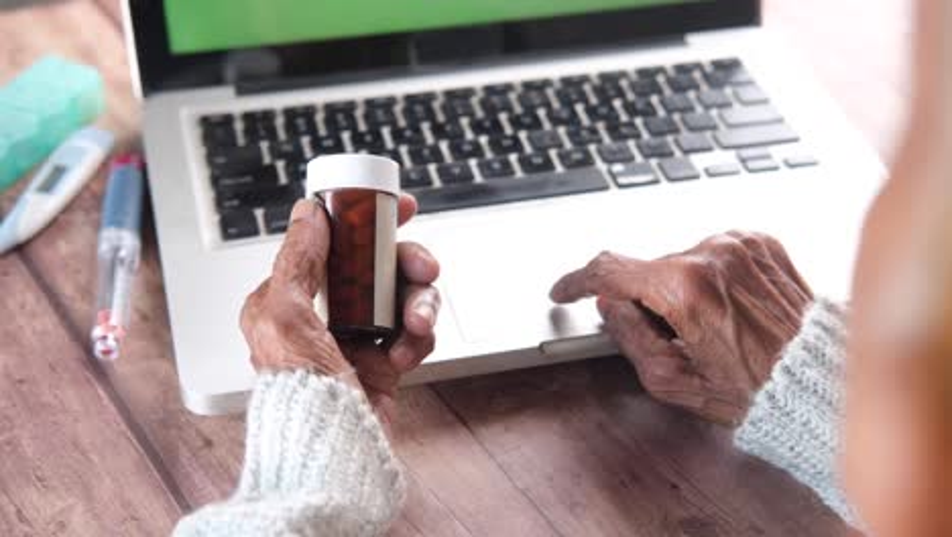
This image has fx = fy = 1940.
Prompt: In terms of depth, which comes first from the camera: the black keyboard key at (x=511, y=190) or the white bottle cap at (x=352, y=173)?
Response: the white bottle cap

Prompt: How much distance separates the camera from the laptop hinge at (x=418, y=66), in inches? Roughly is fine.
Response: 38in

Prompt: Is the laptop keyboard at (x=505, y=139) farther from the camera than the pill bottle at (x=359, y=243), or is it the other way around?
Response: the laptop keyboard

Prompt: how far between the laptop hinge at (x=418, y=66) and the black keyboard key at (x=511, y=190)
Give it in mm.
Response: 104mm

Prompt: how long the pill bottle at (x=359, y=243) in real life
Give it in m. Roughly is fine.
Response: 0.07m

